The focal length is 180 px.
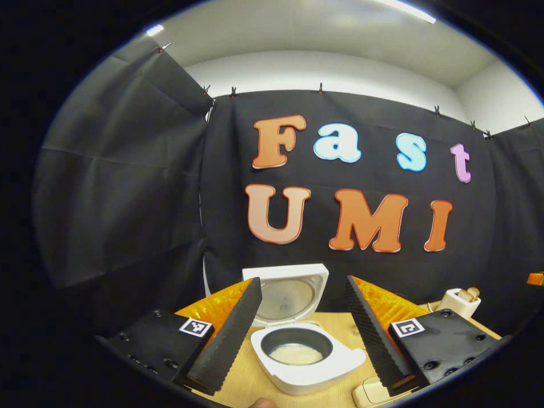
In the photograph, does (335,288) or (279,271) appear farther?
(335,288)

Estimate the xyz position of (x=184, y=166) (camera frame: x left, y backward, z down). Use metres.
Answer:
(0.439, -0.806, -0.208)

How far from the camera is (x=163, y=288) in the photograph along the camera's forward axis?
63.0 cm

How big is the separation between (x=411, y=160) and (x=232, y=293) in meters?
0.93

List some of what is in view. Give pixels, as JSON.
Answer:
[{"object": "cream square container", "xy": [370, 390]}, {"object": "white rice cooker", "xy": [306, 362]}]

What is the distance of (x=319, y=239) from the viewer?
757 mm

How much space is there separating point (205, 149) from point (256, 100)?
42.8 centimetres

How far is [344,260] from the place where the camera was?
0.73 meters

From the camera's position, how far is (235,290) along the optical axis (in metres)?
0.12

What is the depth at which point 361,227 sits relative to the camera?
0.70 m

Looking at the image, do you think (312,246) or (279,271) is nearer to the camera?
(279,271)

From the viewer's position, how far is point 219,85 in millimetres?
962

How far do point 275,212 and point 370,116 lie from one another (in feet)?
2.39

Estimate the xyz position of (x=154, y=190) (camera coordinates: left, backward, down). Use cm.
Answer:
(48.9, -63.6, -6.5)

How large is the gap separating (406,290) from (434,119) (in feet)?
3.67

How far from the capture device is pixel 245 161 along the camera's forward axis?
878 millimetres

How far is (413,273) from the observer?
24.48 inches

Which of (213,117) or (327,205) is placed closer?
(327,205)
